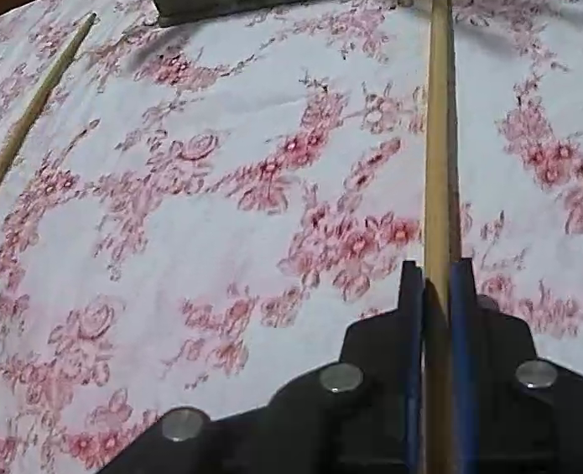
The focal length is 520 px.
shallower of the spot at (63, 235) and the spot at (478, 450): the spot at (478, 450)
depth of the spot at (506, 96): 16.9 centimeters
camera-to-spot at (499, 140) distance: 15.9 centimeters
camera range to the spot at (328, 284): 15.5 centimeters
